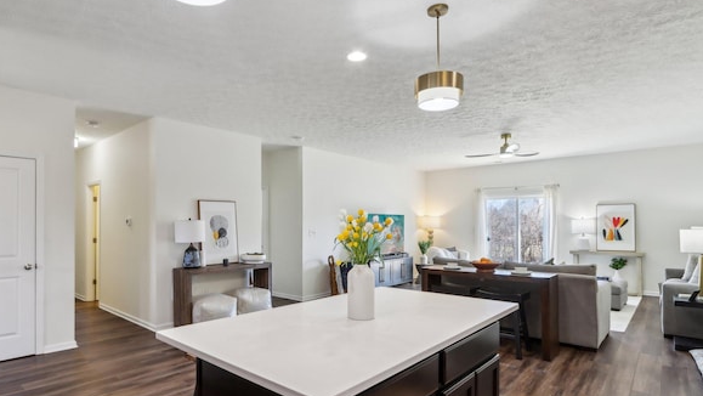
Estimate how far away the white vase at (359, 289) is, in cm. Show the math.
Edges: (361, 264), (361, 320)
True span ≈ 27.5 cm
Apparent span = 320 - 264 = 56 px
Focal length ≈ 390 px
Depth = focal length * true span / apparent span = 390 * 27.5 / 56 = 191.5 cm
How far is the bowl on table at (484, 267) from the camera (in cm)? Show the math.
Edges: (472, 264), (499, 265)
True span ≈ 30.9 cm
Apparent span = sqrt((499 - 472)^2 + (265 - 264)^2) = 27 px
Depth = focal length * true span / apparent span = 390 * 30.9 / 27 = 446.3 cm
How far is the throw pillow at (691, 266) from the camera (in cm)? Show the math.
Edges: (691, 254), (689, 282)
True span ≈ 39.1 cm
Apparent span = sqrt((691 - 689)^2 + (282 - 254)^2) = 28 px
Depth = focal length * true span / apparent span = 390 * 39.1 / 28 = 544.6 cm
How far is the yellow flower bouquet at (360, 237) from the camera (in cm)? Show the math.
Edges: (335, 237), (391, 237)
True span ≈ 27.9 cm
Apparent span = 391 - 335 = 56 px
Depth = focal length * true span / apparent span = 390 * 27.9 / 56 = 194.3 cm
